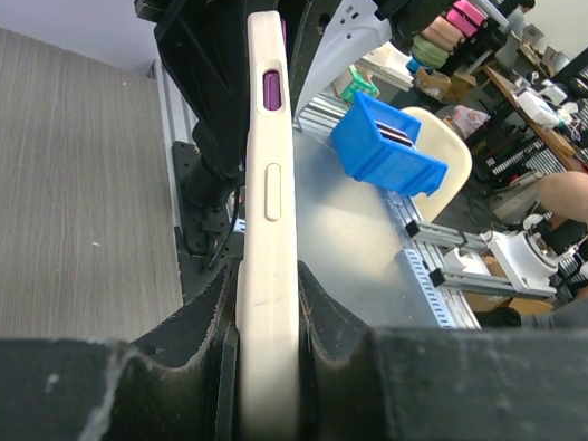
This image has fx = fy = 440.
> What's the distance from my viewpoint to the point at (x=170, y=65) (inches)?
The depth is 8.4 in.
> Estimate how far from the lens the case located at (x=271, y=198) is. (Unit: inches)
It's roughly 4.0 in from the lens.
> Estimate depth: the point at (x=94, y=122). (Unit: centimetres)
58.5 cm from the camera.
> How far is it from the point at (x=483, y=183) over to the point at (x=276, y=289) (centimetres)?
I get 440.5 cm.
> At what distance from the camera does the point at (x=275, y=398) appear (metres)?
Depth: 0.080 m.
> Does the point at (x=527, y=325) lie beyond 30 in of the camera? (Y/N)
Y
